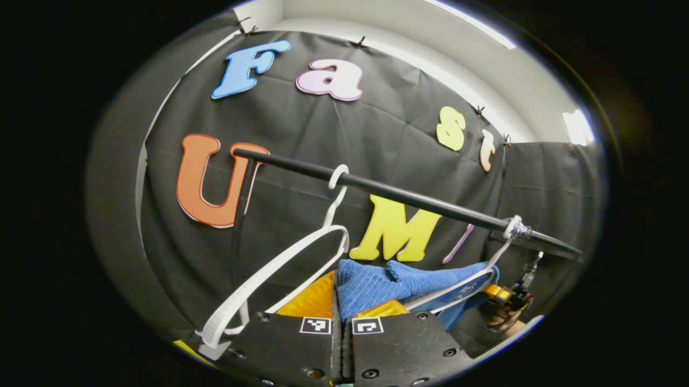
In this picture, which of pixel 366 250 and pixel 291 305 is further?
pixel 366 250

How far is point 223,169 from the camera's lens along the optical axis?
15.84 inches

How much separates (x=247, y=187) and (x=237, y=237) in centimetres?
11.1

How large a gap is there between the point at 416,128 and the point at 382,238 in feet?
1.495

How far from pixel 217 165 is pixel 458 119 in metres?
0.952

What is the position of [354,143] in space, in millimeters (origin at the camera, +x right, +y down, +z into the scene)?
(36, -183, 487)

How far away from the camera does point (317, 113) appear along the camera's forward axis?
439 millimetres

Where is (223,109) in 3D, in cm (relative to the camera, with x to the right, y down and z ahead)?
(-35.5, -29.9, 35.4)

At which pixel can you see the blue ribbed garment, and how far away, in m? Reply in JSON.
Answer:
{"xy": [377, 282], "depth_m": 0.104}

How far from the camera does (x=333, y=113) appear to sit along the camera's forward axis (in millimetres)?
450

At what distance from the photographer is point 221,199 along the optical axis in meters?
0.419

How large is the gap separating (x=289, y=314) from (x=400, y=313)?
0.062 metres

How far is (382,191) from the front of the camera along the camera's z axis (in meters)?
0.175

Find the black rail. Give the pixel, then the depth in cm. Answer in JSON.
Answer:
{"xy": [409, 198], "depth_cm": 16.6}

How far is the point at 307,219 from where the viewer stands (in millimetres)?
484

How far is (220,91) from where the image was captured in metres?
0.327

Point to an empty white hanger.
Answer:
(279, 263)

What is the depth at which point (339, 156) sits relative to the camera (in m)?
0.483

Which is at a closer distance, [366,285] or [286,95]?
[366,285]
